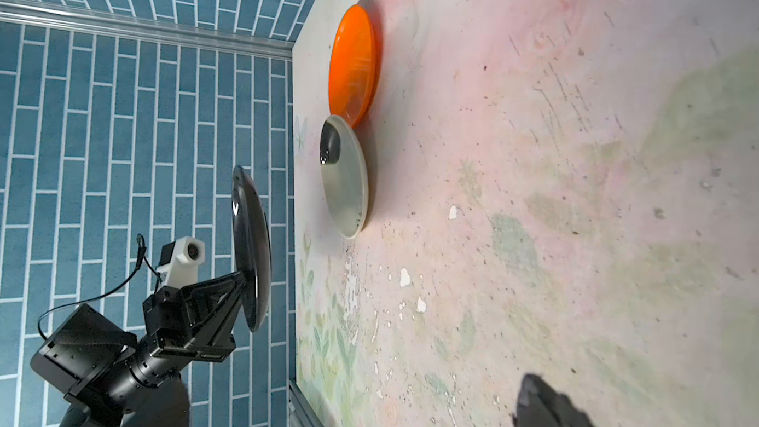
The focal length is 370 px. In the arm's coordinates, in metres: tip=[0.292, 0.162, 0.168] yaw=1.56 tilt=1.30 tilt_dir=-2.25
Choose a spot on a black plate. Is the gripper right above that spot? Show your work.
Black plate: at (247, 214)
Spot straight below the gripper: (712, 343)
Offset right in the image ≈ -0.265 m
Offset up in the image ≈ 0.068 m
Image right, in the arm's axes = (cos(yaw), sin(yaw)) = (cos(1.56), sin(1.56)) = (0.011, 1.000)
Image up, in the arm's axes = (-sin(yaw), cos(yaw)) = (-1.000, 0.011)
Move = offset right × image right + offset up × image up = -0.265 × (0.011, 1.000) + 0.068 × (-1.000, 0.011) = (-0.071, -0.264) m
New position = tip + move = (0.292, 0.162) + (-0.071, -0.264) = (0.221, -0.102) m
Length of the move = √((-0.071)² + (-0.264)²) = 0.273 m
Lined up (within 0.02 m)? 0.273 ≥ 0.02, so no
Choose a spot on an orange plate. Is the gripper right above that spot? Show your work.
Orange plate: at (353, 58)
Spot straight below the gripper: (712, 343)
Offset right in the image ≈ -0.323 m
Offset up in the image ≈ 0.269 m
Image right, in the arm's axes = (cos(yaw), sin(yaw)) = (cos(1.56), sin(1.56)) = (0.011, 1.000)
Image up, in the arm's axes = (-sin(yaw), cos(yaw)) = (-1.000, 0.011)
Move = offset right × image right + offset up × image up = -0.323 × (0.011, 1.000) + 0.269 × (-1.000, 0.011) = (-0.273, -0.320) m
New position = tip + move = (0.292, 0.162) + (-0.273, -0.320) = (0.019, -0.158) m
Length of the move = √((-0.273)² + (-0.320)²) = 0.421 m
Lined up (within 0.02 m)? 0.421 ≥ 0.02, so no
